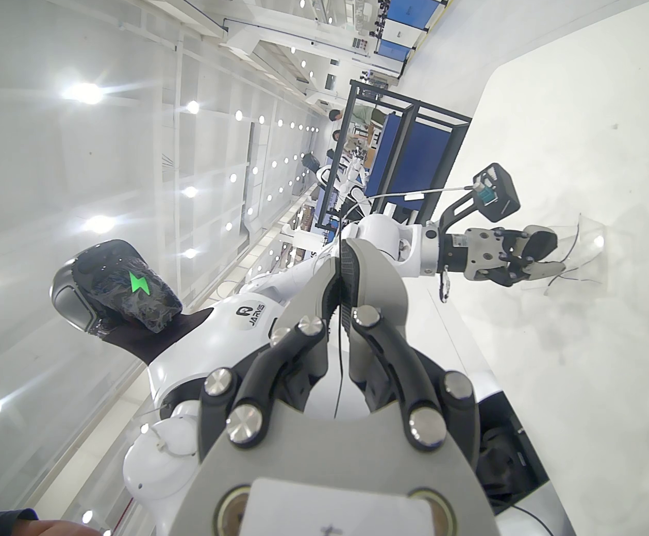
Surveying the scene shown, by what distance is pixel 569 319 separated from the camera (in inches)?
12.19

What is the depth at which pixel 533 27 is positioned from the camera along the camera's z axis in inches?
60.41

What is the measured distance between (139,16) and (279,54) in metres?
3.558

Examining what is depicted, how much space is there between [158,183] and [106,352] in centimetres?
249.1

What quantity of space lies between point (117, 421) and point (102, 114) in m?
3.953

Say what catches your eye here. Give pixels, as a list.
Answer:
- thin black zip tie (340, 357)

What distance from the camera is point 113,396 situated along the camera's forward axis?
3.559 meters

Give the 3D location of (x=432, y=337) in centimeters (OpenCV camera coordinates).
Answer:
(83.5, 52.6, 188.2)

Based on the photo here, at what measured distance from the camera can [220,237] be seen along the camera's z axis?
523.3 cm

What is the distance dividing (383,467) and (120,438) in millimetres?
4741

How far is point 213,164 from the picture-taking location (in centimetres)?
440.2

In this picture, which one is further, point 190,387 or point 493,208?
point 190,387

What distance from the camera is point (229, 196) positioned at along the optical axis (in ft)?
16.834

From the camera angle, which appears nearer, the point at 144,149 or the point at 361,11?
the point at 144,149

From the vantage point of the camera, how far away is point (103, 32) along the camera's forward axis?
217.2 centimetres

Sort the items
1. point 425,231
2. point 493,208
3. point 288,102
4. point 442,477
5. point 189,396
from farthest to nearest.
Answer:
point 288,102
point 189,396
point 425,231
point 493,208
point 442,477

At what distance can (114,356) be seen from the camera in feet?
11.424

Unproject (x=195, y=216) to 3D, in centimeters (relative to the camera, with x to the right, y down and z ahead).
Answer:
(-229.1, -92.1, 433.5)
